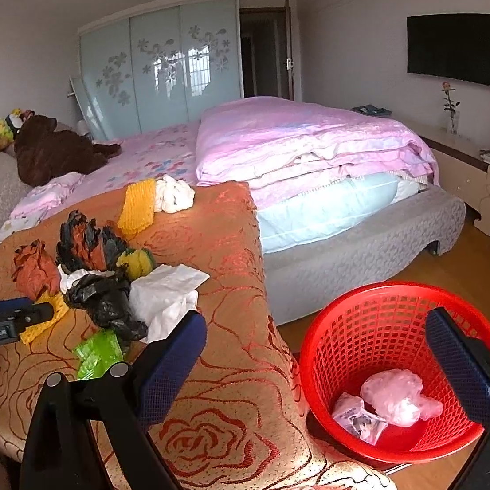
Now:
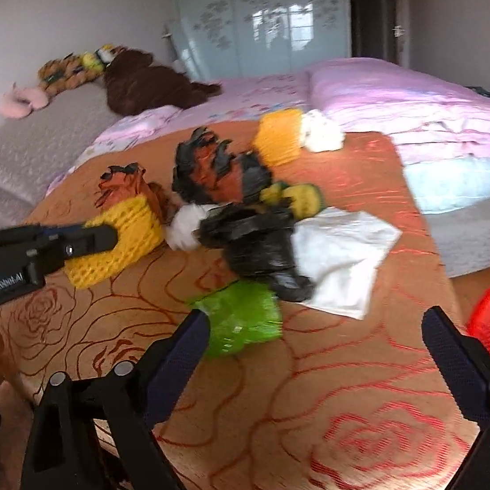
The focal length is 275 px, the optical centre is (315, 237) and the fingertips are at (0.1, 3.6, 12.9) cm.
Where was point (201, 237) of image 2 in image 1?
[68, 303]
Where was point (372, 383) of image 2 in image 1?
[191, 396]
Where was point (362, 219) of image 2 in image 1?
[177, 271]
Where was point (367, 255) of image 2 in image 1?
[176, 299]
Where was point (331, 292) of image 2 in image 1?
[156, 330]
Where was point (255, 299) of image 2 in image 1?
[107, 342]
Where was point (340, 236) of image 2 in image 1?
[157, 288]
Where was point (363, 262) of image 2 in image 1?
[173, 305]
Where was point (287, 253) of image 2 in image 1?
[119, 306]
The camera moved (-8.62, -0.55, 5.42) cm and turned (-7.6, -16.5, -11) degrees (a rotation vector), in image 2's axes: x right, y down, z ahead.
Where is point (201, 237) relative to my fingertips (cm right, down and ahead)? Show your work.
Same point in image 1: (68, 303)
Lens distortion: too large to triangulate
Depth ≈ 14.8 cm
Right of the camera ≈ -6.6 cm
Down from the camera ≈ 0.0 cm
Offset = (right, down, depth) - fingertips = (-6.6, 0.0, 14.8) - (0.1, 3.6, 12.9) = (-6.7, -3.6, 1.9) cm
Is that point where the fingertips would close? no
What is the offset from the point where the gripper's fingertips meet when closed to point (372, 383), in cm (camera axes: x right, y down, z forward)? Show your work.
Same point in image 1: (191, 396)
Lens distortion: too large to triangulate
Depth ≈ 13.0 cm
Right of the camera ≈ 3.0 cm
Down from the camera ≈ 7.8 cm
Offset = (right, down, depth) - fingertips = (3.0, 7.8, 13.0) - (0.1, 3.6, 12.9) = (2.9, 4.2, 0.1) cm
Is that point where the fingertips would close? no
